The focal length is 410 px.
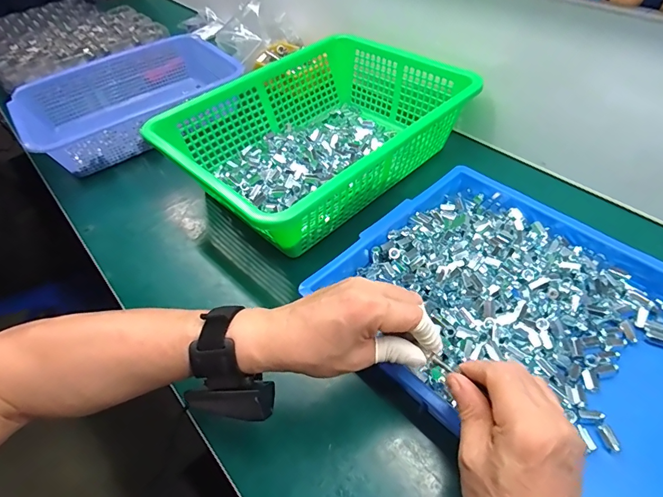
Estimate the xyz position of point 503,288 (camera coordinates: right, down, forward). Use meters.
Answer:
(0.181, 0.042, 0.421)

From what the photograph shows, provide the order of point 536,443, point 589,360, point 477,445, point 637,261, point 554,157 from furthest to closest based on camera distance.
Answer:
1. point 554,157
2. point 637,261
3. point 589,360
4. point 477,445
5. point 536,443

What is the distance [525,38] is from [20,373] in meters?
0.657

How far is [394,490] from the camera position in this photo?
1.127 ft

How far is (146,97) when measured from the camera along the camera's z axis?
87.9 centimetres

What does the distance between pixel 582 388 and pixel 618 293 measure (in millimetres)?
117

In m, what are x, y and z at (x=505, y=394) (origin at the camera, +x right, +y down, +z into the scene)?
(0.116, 0.098, 0.269)

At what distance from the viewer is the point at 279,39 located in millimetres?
884

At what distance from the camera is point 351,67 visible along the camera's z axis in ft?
2.428

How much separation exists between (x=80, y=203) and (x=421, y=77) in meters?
0.567

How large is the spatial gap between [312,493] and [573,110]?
55.5cm

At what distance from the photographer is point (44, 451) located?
107.5 centimetres

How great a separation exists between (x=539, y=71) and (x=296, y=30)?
0.512 metres

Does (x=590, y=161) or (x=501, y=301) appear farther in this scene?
(x=590, y=161)

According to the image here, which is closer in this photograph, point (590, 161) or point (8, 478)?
point (590, 161)

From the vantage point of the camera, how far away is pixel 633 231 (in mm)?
501

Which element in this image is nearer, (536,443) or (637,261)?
(536,443)

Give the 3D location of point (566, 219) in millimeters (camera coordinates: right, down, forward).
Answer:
(283, -35, 479)

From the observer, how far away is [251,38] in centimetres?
72.5

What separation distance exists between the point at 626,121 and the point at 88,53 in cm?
101.4

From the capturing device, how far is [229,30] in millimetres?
752

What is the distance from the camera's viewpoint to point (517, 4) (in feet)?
1.713

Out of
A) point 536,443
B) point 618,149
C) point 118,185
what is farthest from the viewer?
point 118,185
